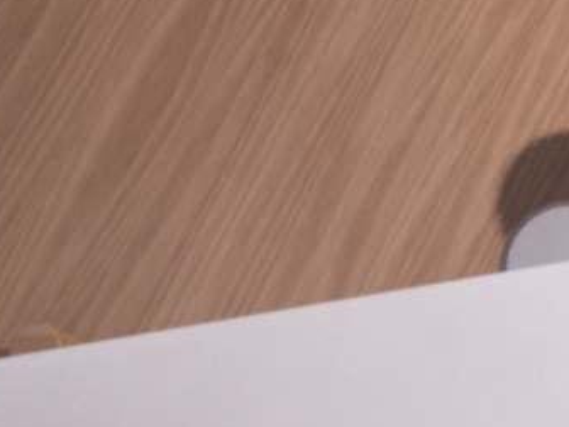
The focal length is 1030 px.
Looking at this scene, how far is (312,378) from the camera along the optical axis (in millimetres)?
256

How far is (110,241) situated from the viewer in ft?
2.108

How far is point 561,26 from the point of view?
0.613 meters

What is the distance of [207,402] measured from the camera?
0.261 m

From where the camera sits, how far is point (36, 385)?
274 mm

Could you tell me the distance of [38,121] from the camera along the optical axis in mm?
680
